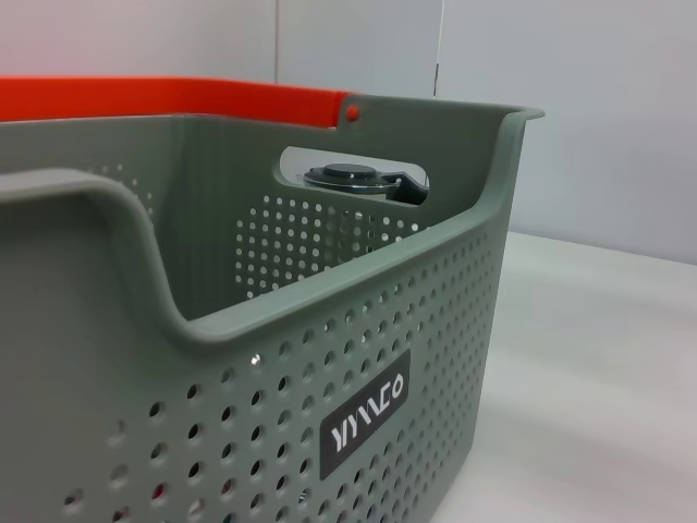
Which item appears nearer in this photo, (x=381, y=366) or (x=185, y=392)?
(x=185, y=392)

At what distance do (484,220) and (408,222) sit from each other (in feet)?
0.453

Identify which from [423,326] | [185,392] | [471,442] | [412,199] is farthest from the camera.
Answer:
[412,199]

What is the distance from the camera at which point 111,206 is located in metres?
0.113

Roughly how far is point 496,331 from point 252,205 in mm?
241

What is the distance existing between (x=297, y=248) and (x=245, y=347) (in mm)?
289

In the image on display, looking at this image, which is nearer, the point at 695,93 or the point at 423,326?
the point at 423,326

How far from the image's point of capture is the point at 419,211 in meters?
0.395

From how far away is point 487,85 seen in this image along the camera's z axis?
2.900 ft

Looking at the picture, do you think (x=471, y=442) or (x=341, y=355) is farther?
(x=471, y=442)

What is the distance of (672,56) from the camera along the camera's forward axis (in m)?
0.761

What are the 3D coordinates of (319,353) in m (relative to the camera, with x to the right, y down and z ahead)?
(-0.006, 0.025, 0.188)

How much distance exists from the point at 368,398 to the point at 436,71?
0.763 metres

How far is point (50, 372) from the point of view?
0.118 meters

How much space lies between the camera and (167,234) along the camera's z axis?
457 millimetres

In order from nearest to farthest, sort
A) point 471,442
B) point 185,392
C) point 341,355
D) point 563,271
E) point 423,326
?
point 185,392 → point 341,355 → point 423,326 → point 471,442 → point 563,271

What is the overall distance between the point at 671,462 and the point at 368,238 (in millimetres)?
221

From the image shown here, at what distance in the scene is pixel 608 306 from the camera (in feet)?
2.087

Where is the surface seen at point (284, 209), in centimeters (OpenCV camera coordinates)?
(-3.8, -3.8, 44.6)

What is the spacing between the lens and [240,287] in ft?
1.552

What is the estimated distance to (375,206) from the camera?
1.356 feet

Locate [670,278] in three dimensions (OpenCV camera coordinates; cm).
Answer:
(36.0, 1.4, 73.4)

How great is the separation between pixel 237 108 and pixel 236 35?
13.5 cm
